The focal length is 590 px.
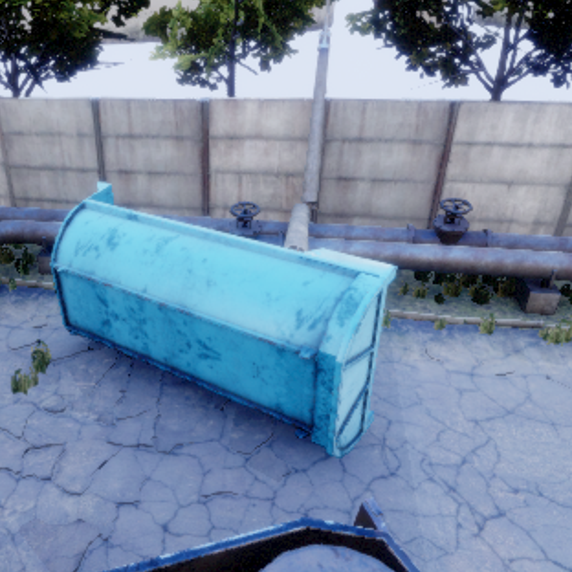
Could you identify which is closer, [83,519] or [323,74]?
[83,519]

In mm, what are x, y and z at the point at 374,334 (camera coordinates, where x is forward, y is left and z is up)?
(8532, -1148, -708)

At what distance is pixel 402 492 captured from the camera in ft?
28.0

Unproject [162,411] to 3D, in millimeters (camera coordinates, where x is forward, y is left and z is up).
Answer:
(9464, 2089, -2112)

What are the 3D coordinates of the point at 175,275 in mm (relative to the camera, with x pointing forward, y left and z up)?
(8936, 1751, 140)

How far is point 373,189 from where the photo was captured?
15817 mm

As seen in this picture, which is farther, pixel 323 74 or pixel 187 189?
pixel 187 189

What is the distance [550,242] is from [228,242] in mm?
8073

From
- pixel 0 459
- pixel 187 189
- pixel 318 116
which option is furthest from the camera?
pixel 187 189

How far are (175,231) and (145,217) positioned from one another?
0.69 m

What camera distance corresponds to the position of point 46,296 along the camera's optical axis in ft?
42.4

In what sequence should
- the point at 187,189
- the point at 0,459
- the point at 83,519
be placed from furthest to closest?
the point at 187,189, the point at 0,459, the point at 83,519

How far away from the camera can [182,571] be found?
3937mm

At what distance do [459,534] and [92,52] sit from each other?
16.3m

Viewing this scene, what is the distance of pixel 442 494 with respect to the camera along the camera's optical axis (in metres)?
8.60

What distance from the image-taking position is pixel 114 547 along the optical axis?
7037mm

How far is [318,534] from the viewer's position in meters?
4.29

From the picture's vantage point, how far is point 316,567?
3.96 meters

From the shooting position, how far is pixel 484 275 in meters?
14.9

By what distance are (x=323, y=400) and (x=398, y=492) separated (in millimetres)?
1772

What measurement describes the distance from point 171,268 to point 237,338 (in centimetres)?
158

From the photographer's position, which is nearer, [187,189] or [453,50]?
[187,189]

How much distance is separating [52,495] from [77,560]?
1.29 metres
